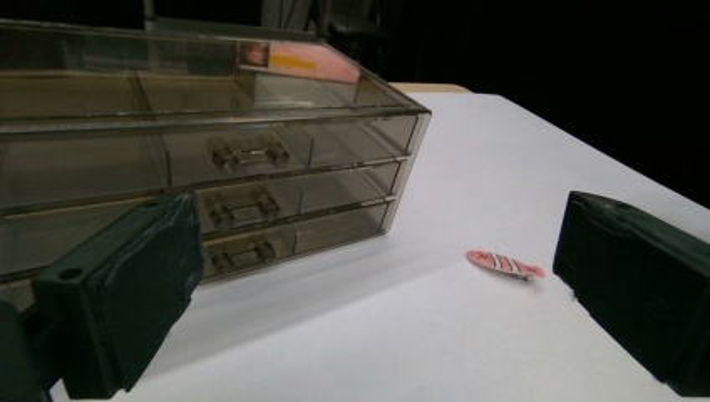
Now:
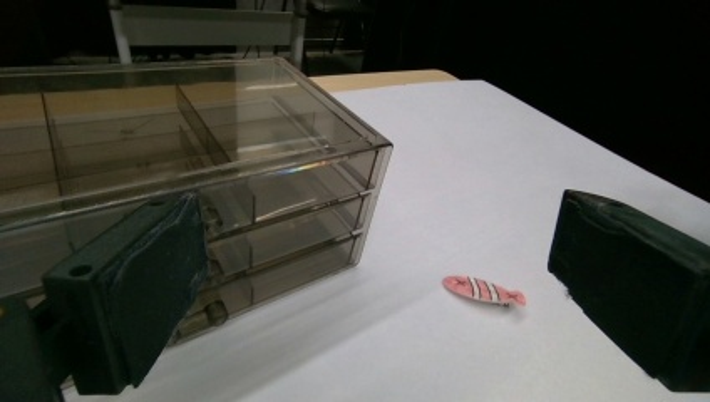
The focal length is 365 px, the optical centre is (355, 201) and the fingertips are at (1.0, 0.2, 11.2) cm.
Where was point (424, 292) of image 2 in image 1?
[449, 261]
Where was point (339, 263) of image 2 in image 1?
[370, 229]
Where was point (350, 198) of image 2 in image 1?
[385, 162]
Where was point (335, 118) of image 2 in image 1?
[373, 87]
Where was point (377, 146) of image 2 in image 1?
[417, 112]
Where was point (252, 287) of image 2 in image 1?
[295, 236]
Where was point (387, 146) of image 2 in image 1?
[426, 113]
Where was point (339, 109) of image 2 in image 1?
[376, 81]
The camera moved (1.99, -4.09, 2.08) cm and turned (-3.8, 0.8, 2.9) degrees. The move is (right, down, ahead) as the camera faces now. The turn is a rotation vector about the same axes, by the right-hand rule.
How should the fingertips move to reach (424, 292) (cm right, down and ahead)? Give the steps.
Match in image 1: (449, 261)
Lens distortion: small
With the camera's turn undone = (449, 261) rotated by (3.8, -0.8, -2.9) degrees = (445, 232)
Disparity in y = 232 − 292 = -60 px
Pixels from centre = 232 − 201 = 31 px
Depth = (focal length × move down − pixels from centre × move ahead) ÷ disparity = (365 × (-4.09) − 31 × 2.08) ÷ (-60) = (-1492.85 − 64.48) ÷ (-60) = -1557.33 ÷ (-60) = 26.0 cm
Right of the camera = (x − centre x) × depth ÷ focal length = (424 − 355) × 26.0 ÷ 365 = 4.9 cm
Down from the camera = (y − centre y) × depth ÷ focal length = (292 − 201) × 26.0 ÷ 365 = 6.5 cm
From the fingertips = (right, down, depth) − fingertips = (4.9, 6.5, 26.0) − (1.0, 0.2, 11.2) = (3.9, 6.3, 14.8) cm
Is that point where the fingertips would close? no
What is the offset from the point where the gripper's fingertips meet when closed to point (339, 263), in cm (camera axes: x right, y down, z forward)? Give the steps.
Match in image 1: (370, 229)
Lens distortion: small
With the camera's turn undone = (370, 229) rotated by (3.8, -0.8, -2.9) degrees = (366, 204)
Disparity in y = 204 − 263 = -59 px
Pixels from centre = 204 − 201 = 3 px
Depth = (focal length × move down − pixels from centre × move ahead) ÷ disparity = (365 × (-4.09) − 3 × 2.08) ÷ (-59) = (-1492.85 − 6.24) ÷ (-59) = -1499.09 ÷ (-59) = 25.4 cm
Right of the camera = (x − centre x) × depth ÷ focal length = (339 − 355) × 25.4 ÷ 365 = -1.1 cm
Down from the camera = (y − centre y) × depth ÷ focal length = (263 − 201) × 25.4 ÷ 365 = 4.3 cm
From the fingertips = (right, down, depth) − fingertips = (-1.1, 4.3, 25.4) − (1.0, 0.2, 11.2) = (-2.1, 4.1, 14.2) cm
Is that point where the fingertips would close? no
